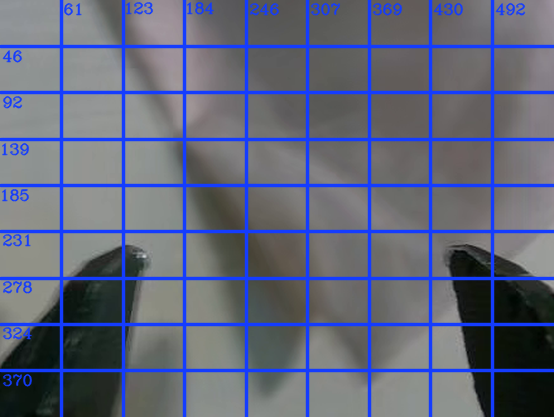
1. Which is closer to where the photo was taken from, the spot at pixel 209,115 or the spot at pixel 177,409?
The spot at pixel 177,409.
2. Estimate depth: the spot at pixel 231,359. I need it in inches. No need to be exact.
7 in.
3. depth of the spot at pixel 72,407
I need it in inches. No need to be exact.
3 in.
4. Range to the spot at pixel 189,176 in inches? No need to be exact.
8 in.
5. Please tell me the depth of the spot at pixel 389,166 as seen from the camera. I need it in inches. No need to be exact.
7 in.
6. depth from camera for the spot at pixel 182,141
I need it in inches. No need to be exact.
8 in.
